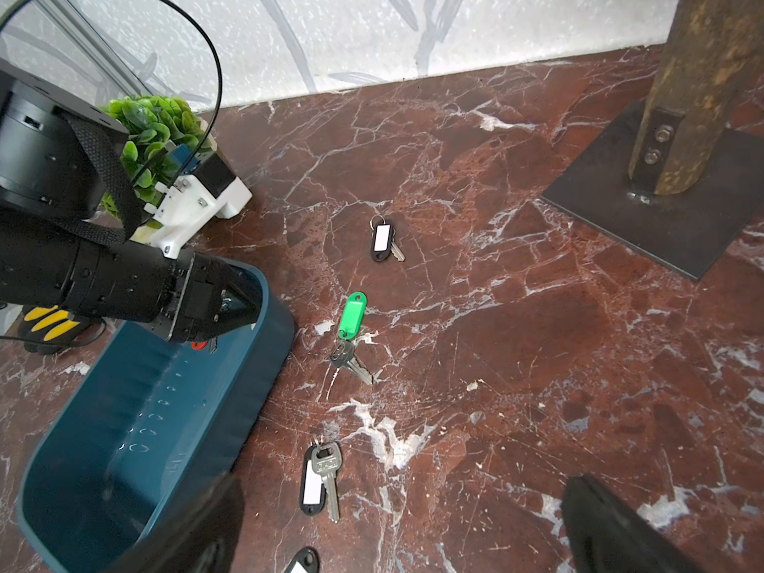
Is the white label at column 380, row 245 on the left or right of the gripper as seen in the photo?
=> left
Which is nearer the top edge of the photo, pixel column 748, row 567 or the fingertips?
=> the fingertips
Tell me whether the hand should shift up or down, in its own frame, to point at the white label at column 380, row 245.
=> down
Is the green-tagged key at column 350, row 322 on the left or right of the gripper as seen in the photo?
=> left
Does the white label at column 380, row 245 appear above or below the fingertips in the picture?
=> above
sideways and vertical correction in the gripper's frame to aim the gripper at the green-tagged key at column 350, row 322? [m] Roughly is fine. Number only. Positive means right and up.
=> -0.05, -0.08
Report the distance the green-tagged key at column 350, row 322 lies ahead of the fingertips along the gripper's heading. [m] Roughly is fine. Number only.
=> 0.22
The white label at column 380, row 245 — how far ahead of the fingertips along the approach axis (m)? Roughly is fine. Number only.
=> 0.28
